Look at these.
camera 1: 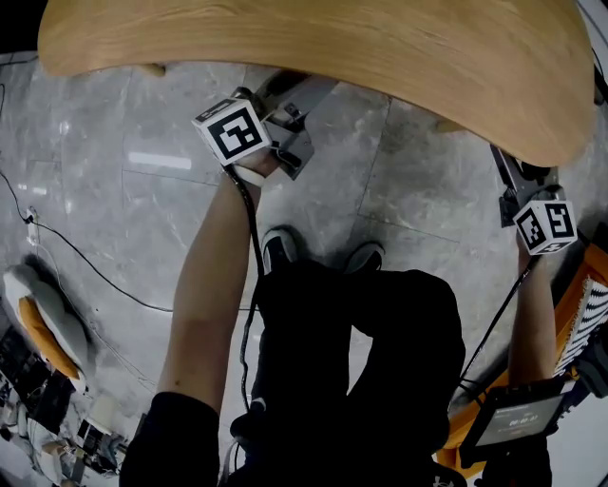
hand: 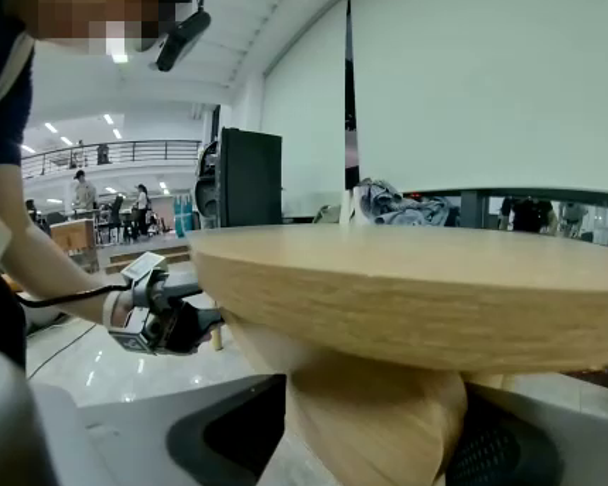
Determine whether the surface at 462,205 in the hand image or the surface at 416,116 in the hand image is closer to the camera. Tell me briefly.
Pretty sure it's the surface at 462,205 in the hand image.
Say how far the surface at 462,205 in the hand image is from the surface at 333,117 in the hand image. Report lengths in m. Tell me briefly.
Just about 1.2 metres.
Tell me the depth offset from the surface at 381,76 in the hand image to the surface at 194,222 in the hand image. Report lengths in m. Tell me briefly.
Around 3.9 metres, I think.
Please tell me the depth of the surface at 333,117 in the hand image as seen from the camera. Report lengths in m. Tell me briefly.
Maybe 1.6 metres.
